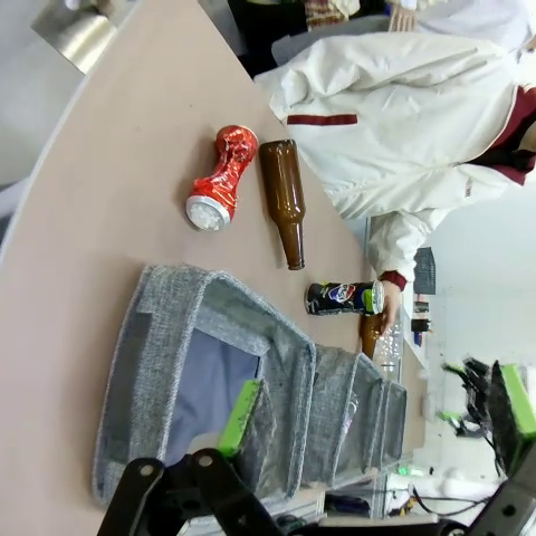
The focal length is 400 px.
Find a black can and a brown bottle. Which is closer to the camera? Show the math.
Black can: at (326, 298), depth ≈ 69.5 cm
Brown bottle: at (277, 155), depth ≈ 55.7 cm
Depths: 55.7 < 69.5
Answer: brown bottle
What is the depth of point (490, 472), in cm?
279.9
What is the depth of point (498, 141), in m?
0.798
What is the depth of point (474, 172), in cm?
83.5
